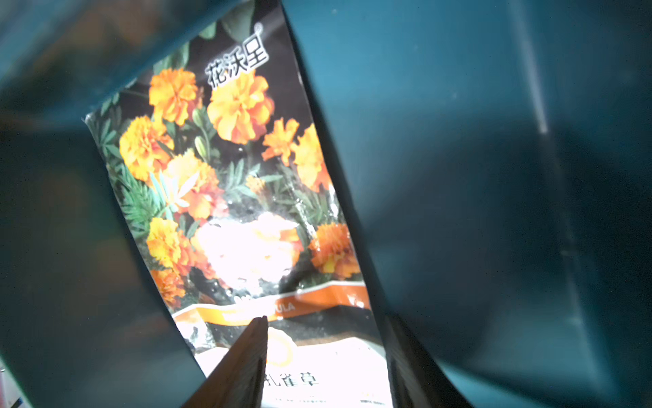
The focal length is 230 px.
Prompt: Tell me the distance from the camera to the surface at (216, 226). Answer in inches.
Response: 3.9 inches.

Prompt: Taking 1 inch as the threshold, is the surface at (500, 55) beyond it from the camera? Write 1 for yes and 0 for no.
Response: 1

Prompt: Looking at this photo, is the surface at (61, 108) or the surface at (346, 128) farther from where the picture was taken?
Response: The surface at (61, 108).

